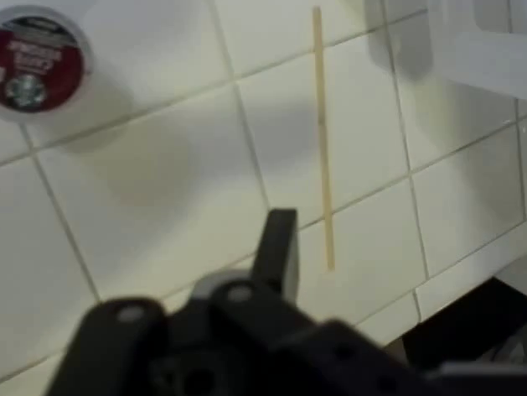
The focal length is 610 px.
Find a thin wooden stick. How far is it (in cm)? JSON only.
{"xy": [317, 11], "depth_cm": 37.2}
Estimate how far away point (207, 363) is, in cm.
11.2
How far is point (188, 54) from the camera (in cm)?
33.7
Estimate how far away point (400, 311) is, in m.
0.48
